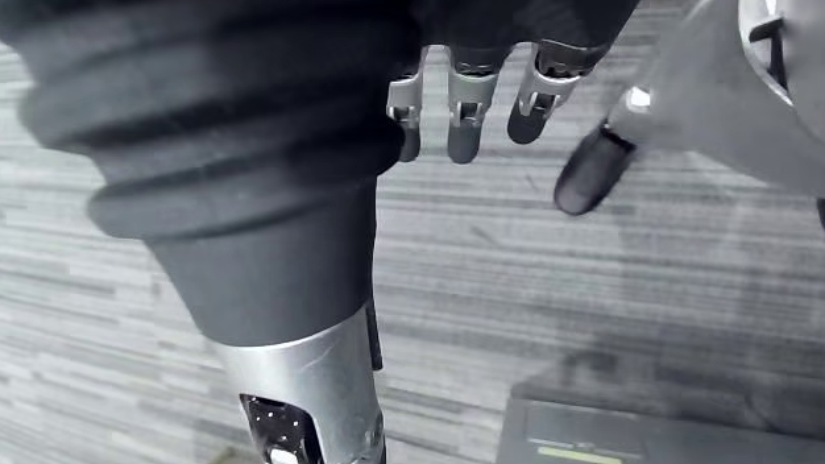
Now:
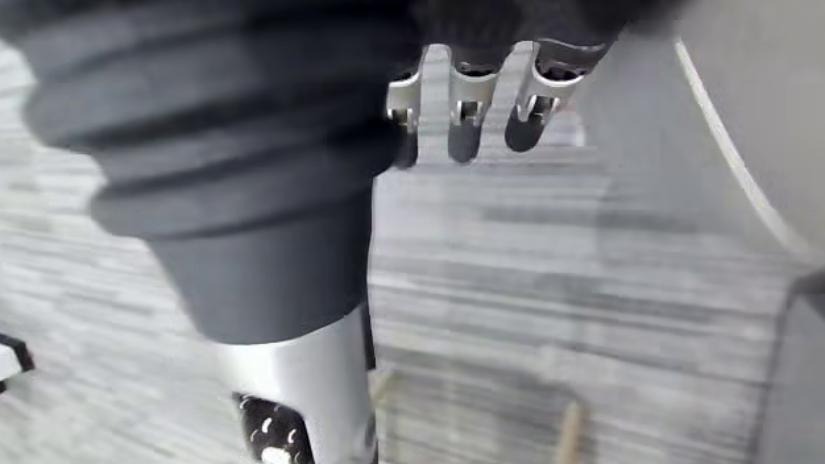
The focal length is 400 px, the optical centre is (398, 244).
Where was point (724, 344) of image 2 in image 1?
[483, 429]
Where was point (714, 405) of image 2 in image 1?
out of view
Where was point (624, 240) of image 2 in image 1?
[407, 337]
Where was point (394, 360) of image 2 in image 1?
[236, 435]
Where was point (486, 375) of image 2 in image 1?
hidden
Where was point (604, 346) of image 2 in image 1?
[400, 427]
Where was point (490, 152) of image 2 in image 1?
hidden
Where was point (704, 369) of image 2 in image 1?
[472, 450]
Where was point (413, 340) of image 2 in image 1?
hidden
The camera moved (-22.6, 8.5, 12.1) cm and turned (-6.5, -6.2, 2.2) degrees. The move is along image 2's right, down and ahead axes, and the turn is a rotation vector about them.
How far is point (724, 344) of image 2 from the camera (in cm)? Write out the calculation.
Same point in image 1: (483, 429)
Lens distortion: small
Corrected for the turn = (483, 429) rotated by (6.5, 6.2, -2.2) degrees = (531, 377)
Shift in x = 531 - 724 = -193 px
Pixels from centre = 531 - 398 = 133 px
Depth = (focal length × move right - pixels from centre × move ahead) / shift = (400 × (-22.6) - 133 × 12.1) / (-193) = (-9040 - 1609.3) / (-193) = -10649.3 / (-193) = 55.2 cm
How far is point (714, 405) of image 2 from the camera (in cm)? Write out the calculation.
Same point in image 1: out of view, so can't triangulate
Depth by eye ≈ 57.7 cm
